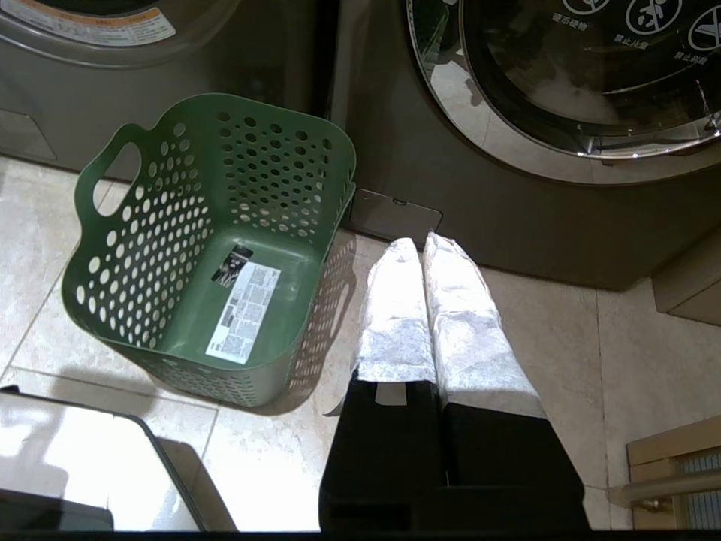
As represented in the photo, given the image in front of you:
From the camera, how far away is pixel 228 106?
72.3cm

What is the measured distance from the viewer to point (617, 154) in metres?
0.652

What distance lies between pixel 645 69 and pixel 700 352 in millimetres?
679

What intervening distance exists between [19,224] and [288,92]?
57.3 cm

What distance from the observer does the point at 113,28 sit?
708mm

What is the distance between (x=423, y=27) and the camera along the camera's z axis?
1.884 ft

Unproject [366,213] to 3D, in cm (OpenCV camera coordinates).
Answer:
(1.6, -10.8, 92.5)

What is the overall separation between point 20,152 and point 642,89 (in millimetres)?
1065

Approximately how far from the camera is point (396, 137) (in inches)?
29.40

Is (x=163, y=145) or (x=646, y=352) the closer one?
(x=163, y=145)

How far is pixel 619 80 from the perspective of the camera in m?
0.587

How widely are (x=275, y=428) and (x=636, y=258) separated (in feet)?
2.338

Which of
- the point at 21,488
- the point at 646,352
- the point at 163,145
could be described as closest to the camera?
the point at 21,488

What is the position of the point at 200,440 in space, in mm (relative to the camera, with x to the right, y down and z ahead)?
(-250, 268, 771)

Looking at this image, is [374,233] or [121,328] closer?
[121,328]

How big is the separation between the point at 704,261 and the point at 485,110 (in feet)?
1.831

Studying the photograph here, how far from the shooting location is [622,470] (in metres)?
0.845

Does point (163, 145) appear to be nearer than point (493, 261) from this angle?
Yes

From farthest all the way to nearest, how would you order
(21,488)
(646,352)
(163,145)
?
(646,352) → (163,145) → (21,488)

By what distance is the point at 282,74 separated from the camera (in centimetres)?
73.3

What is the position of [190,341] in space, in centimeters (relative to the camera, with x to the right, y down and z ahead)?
(-29.0, 12.2, 84.6)

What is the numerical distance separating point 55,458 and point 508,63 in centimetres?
68.7

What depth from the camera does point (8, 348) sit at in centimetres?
80.3
